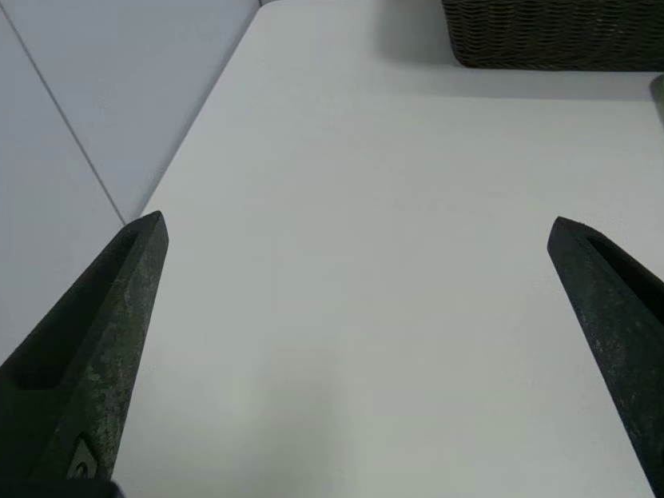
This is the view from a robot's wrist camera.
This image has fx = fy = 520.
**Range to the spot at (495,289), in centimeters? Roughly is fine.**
33 centimeters

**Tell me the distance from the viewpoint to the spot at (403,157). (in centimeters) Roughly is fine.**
43 centimeters

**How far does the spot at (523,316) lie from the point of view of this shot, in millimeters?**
317 millimeters

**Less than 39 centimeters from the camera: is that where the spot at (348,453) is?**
yes

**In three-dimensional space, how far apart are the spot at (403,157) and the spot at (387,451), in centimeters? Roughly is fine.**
24 centimeters

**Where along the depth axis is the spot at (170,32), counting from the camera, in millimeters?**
444 millimeters

